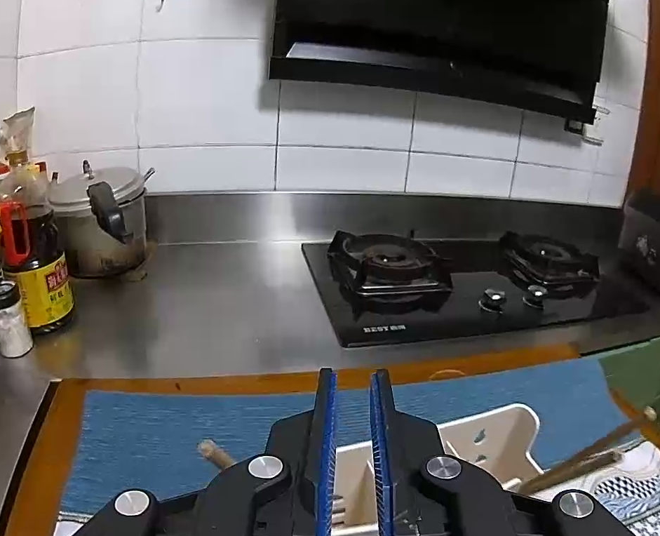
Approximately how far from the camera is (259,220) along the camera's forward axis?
39.87 inches

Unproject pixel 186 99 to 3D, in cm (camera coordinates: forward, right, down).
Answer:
(88.3, -32.6, -37.7)

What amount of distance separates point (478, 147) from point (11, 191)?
105.7 centimetres

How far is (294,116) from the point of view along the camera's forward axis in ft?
3.126

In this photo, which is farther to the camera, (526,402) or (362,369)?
(362,369)

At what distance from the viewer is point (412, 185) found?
1.081 metres

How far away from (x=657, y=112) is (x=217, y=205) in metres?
1.384

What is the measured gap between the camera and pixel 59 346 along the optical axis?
1.882 ft

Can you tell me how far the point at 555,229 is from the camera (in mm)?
1192

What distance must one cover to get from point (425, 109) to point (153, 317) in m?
0.780

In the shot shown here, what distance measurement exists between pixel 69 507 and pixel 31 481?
0.075 m

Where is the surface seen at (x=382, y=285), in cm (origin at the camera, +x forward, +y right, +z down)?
(81.2, 9.9, 3.2)

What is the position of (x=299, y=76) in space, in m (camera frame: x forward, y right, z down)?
(0.864, -0.070, -0.409)

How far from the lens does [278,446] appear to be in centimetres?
8.9

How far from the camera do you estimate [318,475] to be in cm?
7.9

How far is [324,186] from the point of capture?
1.038 meters

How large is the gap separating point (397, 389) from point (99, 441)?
0.350m

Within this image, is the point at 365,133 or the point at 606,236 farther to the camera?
the point at 606,236

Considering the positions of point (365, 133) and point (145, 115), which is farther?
point (365, 133)

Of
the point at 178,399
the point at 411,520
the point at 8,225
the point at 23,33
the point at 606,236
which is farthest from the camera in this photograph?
the point at 606,236

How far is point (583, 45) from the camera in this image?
907 mm

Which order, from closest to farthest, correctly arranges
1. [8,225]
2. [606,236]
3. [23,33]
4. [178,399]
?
[178,399] → [8,225] → [23,33] → [606,236]

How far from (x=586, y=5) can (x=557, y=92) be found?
278mm
